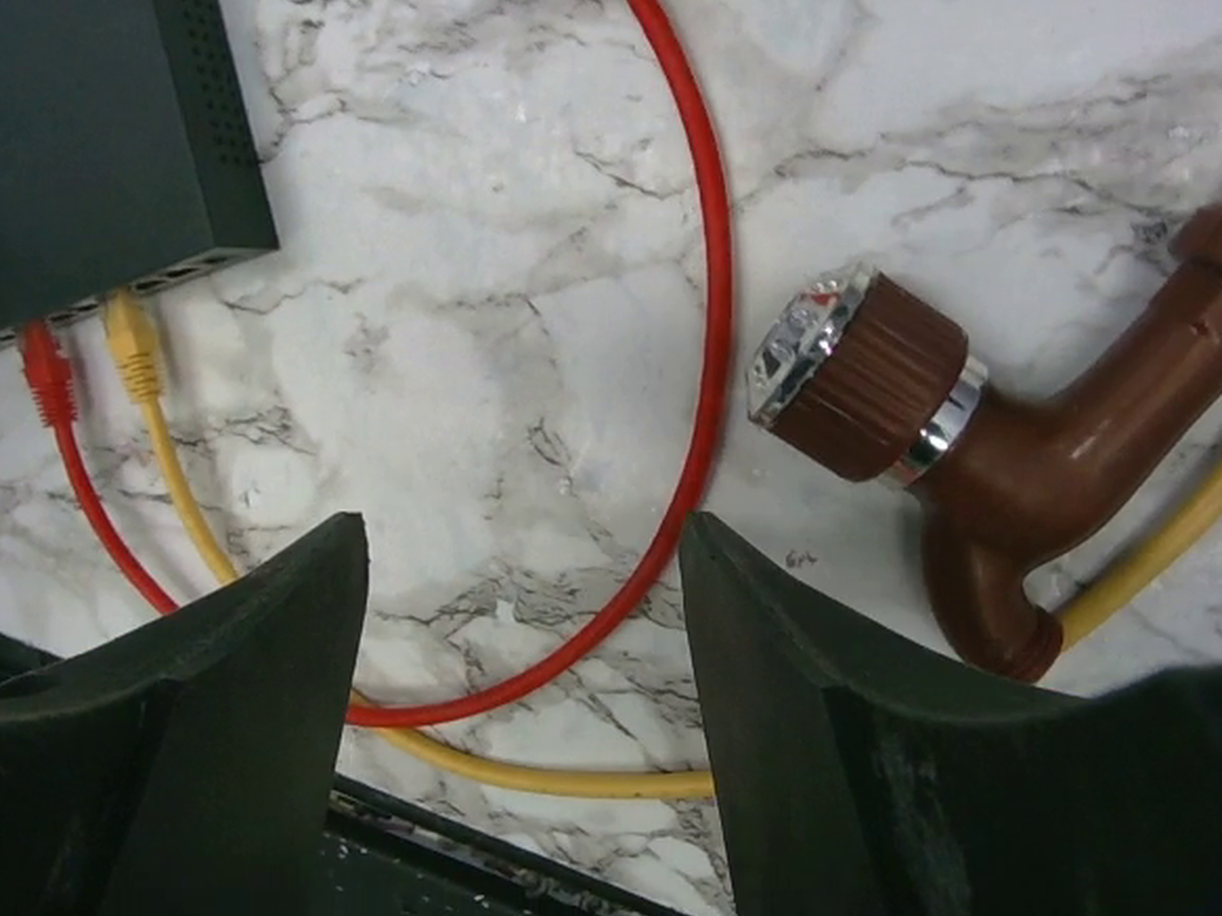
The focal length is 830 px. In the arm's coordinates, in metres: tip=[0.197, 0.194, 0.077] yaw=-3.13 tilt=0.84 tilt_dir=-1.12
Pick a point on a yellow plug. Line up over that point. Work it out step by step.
Yellow plug: at (128, 330)
Spot straight below the gripper: (641, 470)
Offset right in the picture: about -0.160 m
Offset up in the picture: about 0.036 m
Picture right, in the arm's axes = (cos(yaw), sin(yaw)) = (cos(-3.13), sin(-3.13)) = (-1.000, -0.012)
Picture up, in the arm's axes = (-sin(yaw), cos(yaw)) = (0.012, -1.000)
Move = offset right * picture right + offset up * picture up = -0.160 * (-1.000, -0.012) + 0.036 * (0.012, -1.000) = (0.160, -0.034) m
Goal = tip + move = (0.197, 0.194) + (0.160, -0.034) = (0.357, 0.160) m
Distance to move = sqrt(0.160^2 + (-0.034)^2) = 0.164 m
Lined up to begin with (within 0.02 m)? 0.164 >= 0.02, so no
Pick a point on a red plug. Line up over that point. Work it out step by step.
Red plug: at (45, 365)
Spot straight below the gripper: (641, 470)
Offset right in the picture: about -0.203 m
Offset up in the picture: about 0.024 m
Picture right, in the arm's axes = (cos(yaw), sin(yaw)) = (cos(-3.13), sin(-3.13)) = (-1.000, -0.012)
Picture up, in the arm's axes = (-sin(yaw), cos(yaw)) = (0.012, -1.000)
Move = offset right * picture right + offset up * picture up = -0.203 * (-1.000, -0.012) + 0.024 * (0.012, -1.000) = (0.203, -0.022) m
Goal = tip + move = (0.197, 0.194) + (0.203, -0.022) = (0.400, 0.172) m
Distance to move = sqrt(0.203^2 + (-0.022)^2) = 0.204 m
Lined up to begin with (within 0.02 m)? 0.204 >= 0.02, so no
